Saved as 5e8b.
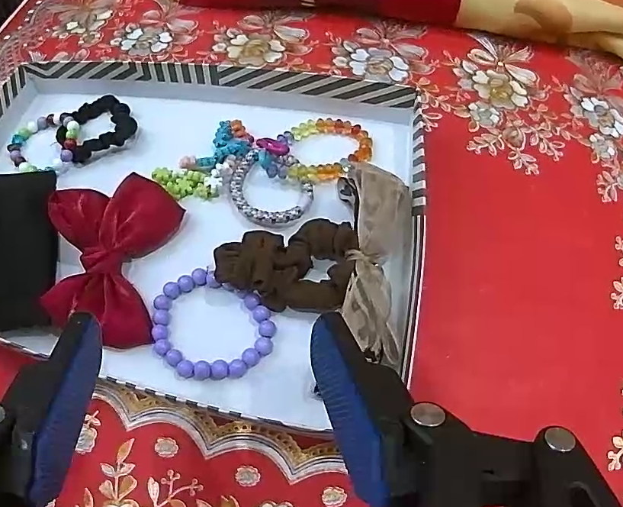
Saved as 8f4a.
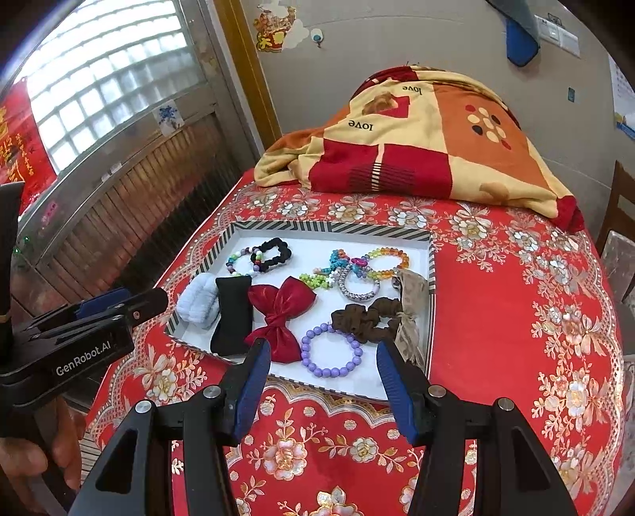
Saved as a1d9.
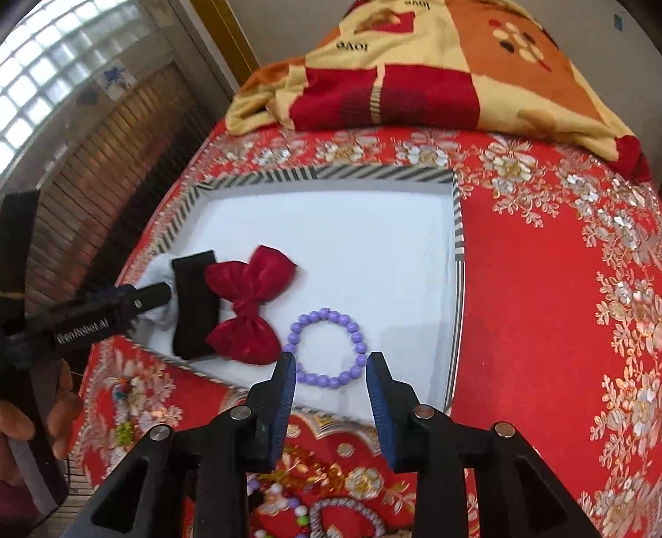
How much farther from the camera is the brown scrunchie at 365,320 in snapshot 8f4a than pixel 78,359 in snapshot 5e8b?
0.169 m.

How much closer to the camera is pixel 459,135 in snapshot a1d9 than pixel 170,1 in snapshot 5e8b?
0.116 m.

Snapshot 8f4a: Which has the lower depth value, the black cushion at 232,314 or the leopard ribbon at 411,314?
The leopard ribbon.

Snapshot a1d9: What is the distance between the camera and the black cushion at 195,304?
About 0.234 m.

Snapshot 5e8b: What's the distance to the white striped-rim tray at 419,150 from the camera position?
About 0.283 m.

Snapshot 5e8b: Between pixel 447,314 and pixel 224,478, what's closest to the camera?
Pixel 224,478.

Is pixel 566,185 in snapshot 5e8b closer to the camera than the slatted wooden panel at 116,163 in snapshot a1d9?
Yes.

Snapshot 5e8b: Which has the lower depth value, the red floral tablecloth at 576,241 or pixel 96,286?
Pixel 96,286.

